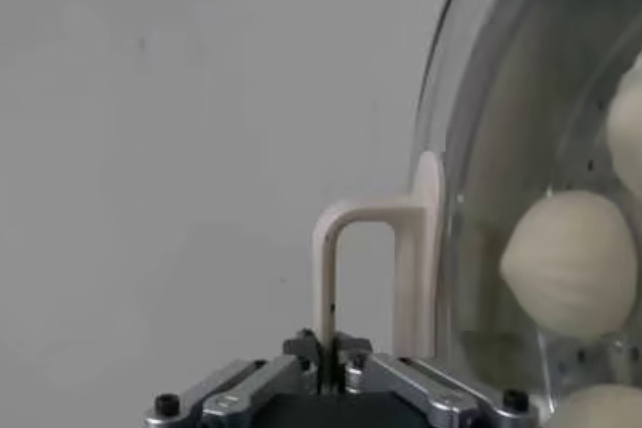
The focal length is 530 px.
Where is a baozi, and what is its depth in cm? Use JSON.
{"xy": [570, 261], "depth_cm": 25.6}
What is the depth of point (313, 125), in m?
0.508
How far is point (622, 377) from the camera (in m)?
0.262
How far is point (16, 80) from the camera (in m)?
0.506
